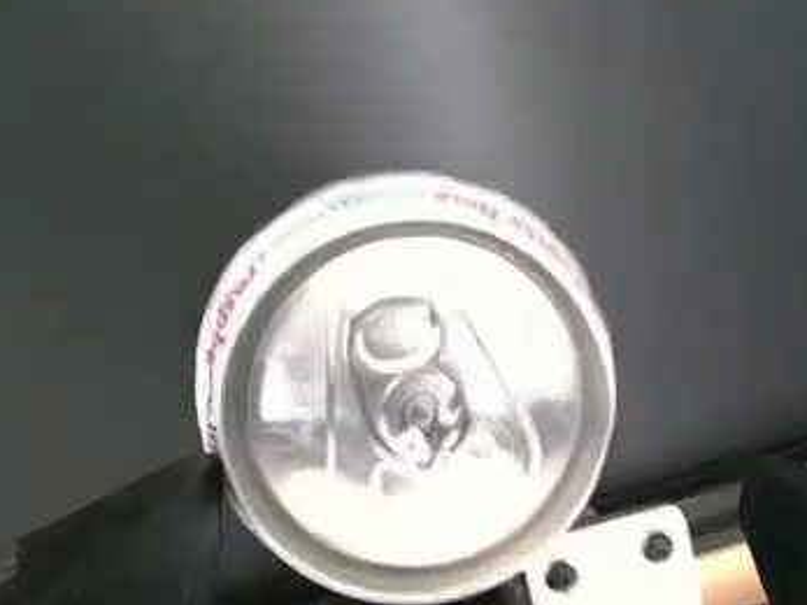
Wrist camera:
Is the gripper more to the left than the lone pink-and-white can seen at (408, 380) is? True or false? false
